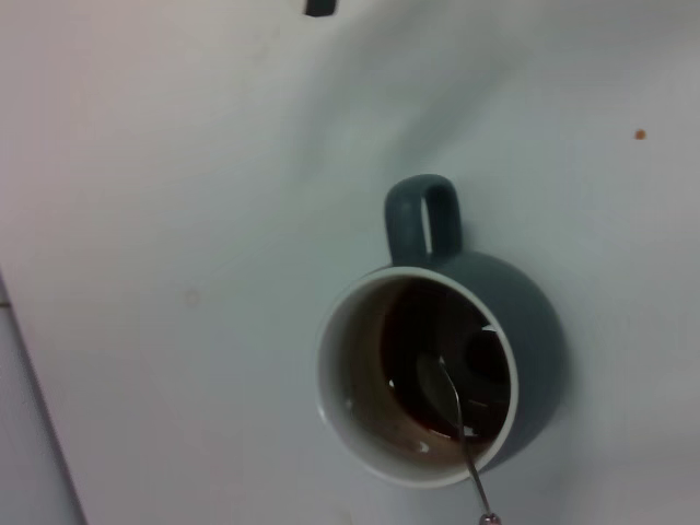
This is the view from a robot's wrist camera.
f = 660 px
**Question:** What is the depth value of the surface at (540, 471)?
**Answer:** Maybe 303 millimeters.

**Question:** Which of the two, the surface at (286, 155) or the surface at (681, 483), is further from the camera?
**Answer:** Farther: the surface at (286, 155)

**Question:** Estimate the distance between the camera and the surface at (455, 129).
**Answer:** Looks like 317 millimeters.

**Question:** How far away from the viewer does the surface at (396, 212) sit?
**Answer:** Approximately 256 millimeters.

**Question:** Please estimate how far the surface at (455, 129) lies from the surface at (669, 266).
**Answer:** 111 millimeters or so.

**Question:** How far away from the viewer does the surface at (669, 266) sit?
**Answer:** The depth is 279 millimeters.

